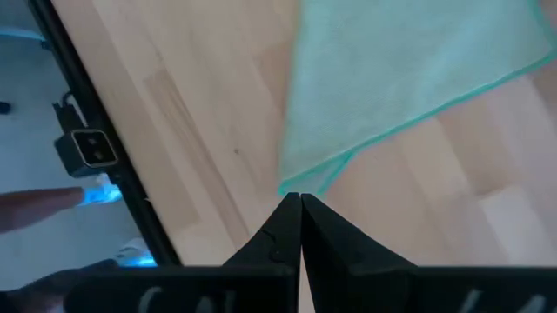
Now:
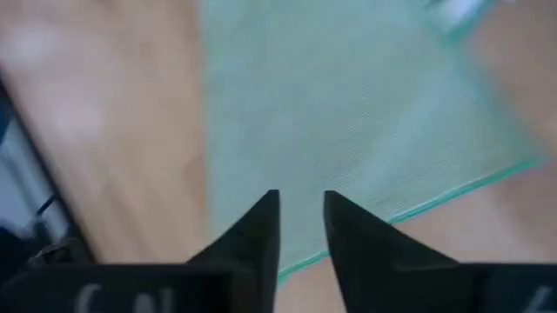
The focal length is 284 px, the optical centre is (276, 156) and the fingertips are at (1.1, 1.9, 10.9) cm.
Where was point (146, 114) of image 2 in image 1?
out of view
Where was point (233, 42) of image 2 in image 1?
out of view
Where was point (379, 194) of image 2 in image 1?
[447, 77]
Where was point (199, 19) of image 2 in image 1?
out of view
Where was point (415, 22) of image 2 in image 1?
out of view
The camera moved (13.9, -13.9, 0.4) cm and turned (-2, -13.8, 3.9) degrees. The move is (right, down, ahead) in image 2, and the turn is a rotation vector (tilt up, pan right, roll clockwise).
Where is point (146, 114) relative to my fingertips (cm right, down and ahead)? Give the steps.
In image 1: out of view, so can't triangulate
Estimated depth ~ 30.8 cm
Right of the camera = (x - centre x) * depth / focal length = (146 - 276) * 30.8 / 284 = -14.1 cm
Down from the camera = (y - centre y) * depth / focal length = (114 - 156) * 30.8 / 284 = -4.6 cm
From the fingertips = (right, down, depth) - fingertips = (-14.1, -4.6, 30.8) - (1.1, 1.9, 10.9) = (-15.2, -6.5, 19.9) cm
Between the fingers? no
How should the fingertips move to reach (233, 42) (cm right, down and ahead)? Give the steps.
In image 1: out of view, so can't triangulate
Estimated depth ~ 25.9 cm
Right of the camera = (x - centre x) * depth / focal length = (233 - 276) * 25.9 / 284 = -3.9 cm
Down from the camera = (y - centre y) * depth / focal length = (42 - 156) * 25.9 / 284 = -10.4 cm
From the fingertips = (right, down, depth) - fingertips = (-3.9, -10.4, 25.9) - (1.1, 1.9, 10.9) = (-5.0, -12.3, 15.0) cm
Between the fingers? no
